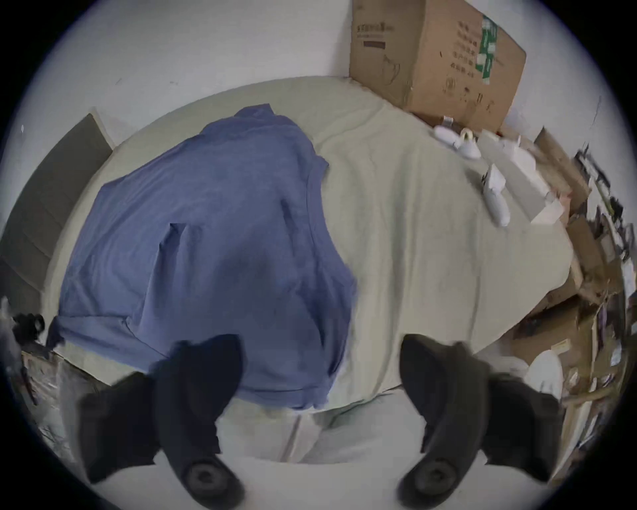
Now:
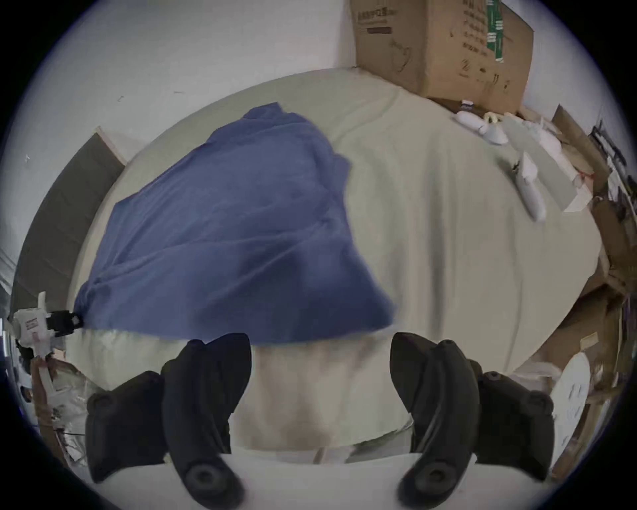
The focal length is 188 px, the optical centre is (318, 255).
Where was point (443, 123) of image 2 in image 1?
[419, 136]
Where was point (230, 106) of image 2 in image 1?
[223, 102]
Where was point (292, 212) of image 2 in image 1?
[272, 203]
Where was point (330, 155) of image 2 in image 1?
[311, 156]
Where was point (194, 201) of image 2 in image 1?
[182, 187]
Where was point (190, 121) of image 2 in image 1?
[182, 112]
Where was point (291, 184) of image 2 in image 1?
[274, 179]
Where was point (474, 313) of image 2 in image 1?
[432, 298]
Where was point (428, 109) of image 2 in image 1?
[408, 123]
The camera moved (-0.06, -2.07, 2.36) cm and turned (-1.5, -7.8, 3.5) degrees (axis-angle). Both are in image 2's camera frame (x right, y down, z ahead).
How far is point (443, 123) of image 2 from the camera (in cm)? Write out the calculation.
Same point in image 1: (419, 136)
Lens distortion: too large to triangulate
Depth by eye ≈ 27.4 cm
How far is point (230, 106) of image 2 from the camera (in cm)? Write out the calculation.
Same point in image 1: (223, 102)
Lens distortion: too large to triangulate
Depth by eye ≈ 49.6 cm
